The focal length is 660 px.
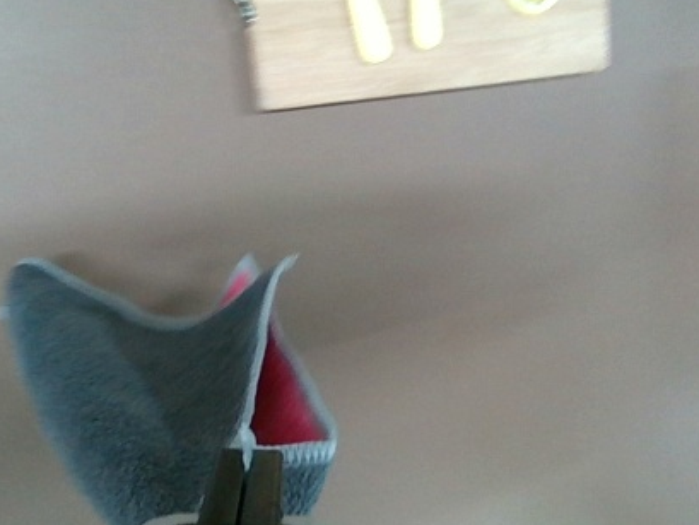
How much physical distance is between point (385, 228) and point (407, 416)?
0.560 feet

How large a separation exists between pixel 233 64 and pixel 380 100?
0.406ft

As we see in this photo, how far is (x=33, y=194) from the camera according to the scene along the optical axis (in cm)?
41.0

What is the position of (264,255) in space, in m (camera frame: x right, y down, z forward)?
(-0.065, -0.005, 0.495)

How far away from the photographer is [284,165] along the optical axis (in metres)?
0.49

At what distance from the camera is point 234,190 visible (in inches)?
18.68

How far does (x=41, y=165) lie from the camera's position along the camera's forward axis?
1.343 feet

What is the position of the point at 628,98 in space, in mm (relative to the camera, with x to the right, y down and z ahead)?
(265, -158, 651)

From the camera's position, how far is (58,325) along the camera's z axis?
380 mm

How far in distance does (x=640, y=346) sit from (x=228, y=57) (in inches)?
20.85

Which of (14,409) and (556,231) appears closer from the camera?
(14,409)

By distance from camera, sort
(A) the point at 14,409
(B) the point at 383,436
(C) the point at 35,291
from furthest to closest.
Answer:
1. (B) the point at 383,436
2. (A) the point at 14,409
3. (C) the point at 35,291

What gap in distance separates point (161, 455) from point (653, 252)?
61.6cm

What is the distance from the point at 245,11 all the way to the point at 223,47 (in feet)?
0.10

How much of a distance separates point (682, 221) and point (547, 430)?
263 mm

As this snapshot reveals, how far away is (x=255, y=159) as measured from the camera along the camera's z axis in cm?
47.7

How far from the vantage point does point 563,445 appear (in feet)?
2.29

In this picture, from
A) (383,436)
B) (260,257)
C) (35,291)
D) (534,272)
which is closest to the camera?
(35,291)

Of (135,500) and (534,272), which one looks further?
(534,272)

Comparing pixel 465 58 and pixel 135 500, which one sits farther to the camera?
pixel 465 58

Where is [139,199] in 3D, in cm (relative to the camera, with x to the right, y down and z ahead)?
(-14.5, -4.4, 44.4)

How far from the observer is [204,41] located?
44.4 cm

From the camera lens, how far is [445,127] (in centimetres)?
55.3
